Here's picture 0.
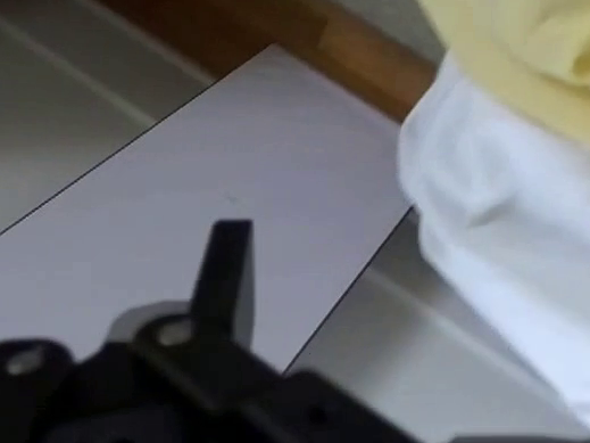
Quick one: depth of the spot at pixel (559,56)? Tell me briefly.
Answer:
About 389 mm from the camera.
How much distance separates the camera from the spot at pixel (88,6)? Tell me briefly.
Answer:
Estimated at 1399 mm.
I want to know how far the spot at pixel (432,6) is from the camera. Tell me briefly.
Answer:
Somewhere near 468 mm.
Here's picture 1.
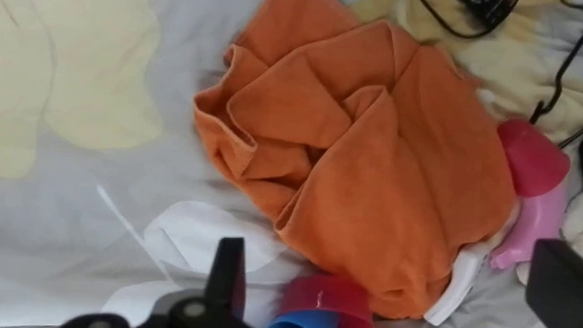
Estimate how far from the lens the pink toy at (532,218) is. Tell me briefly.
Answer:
616 mm from the camera.
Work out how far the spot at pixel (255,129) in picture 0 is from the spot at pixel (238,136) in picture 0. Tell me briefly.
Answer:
~32 mm
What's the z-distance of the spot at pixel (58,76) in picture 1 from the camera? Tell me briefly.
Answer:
Around 540 mm.
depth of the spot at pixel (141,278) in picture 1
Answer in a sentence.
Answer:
I'd estimate 578 mm.
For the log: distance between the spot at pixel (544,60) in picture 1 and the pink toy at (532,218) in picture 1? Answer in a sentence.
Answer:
That's roughly 185 mm.
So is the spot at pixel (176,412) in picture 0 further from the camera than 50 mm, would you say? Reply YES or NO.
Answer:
YES
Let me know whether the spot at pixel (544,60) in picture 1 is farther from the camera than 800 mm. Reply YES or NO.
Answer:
NO
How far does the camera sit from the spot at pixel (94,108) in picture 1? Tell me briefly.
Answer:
Depth: 554 mm.
